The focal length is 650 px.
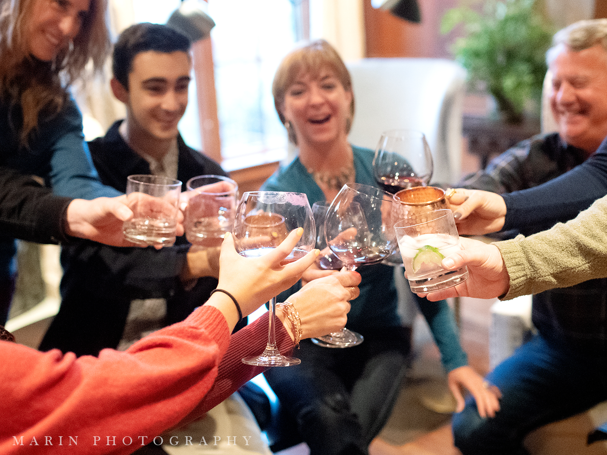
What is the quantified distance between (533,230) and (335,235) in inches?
16.2

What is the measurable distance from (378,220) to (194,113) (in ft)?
7.97

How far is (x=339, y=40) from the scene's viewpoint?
4.03 metres

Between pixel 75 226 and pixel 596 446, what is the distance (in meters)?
1.23

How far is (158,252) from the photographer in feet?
4.32

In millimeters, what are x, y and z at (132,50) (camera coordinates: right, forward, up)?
(-398, 1524, 412)

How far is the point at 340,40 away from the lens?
4.03 metres

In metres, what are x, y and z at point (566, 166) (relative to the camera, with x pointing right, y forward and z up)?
(0.67, 1.65, 0.15)

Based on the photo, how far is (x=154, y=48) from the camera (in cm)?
151

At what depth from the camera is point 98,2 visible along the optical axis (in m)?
1.41

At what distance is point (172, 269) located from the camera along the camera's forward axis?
130cm

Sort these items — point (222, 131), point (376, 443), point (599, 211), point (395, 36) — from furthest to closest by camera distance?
point (395, 36)
point (222, 131)
point (376, 443)
point (599, 211)

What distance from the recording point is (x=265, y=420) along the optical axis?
139 centimetres

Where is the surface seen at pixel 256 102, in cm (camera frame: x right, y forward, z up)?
(-27, 378, 72)

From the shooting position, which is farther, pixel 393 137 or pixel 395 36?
pixel 395 36

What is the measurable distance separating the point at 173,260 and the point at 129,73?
0.52m

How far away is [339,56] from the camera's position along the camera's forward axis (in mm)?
1650

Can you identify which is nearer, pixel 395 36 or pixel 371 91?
pixel 371 91

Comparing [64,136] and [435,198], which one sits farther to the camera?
[64,136]

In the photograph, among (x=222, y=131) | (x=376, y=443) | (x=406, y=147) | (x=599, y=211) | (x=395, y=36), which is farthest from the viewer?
(x=395, y=36)

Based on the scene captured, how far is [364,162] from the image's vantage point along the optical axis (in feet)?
5.00

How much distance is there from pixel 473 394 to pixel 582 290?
0.35 meters
